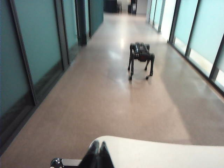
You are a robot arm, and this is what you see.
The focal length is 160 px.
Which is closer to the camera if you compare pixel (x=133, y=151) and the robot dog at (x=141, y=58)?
Pixel (x=133, y=151), it seems.

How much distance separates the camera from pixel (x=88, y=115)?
1.61m.

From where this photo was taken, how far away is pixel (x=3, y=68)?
About 1.16m from the camera.

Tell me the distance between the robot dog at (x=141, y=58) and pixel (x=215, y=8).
Approximately 1.31m.

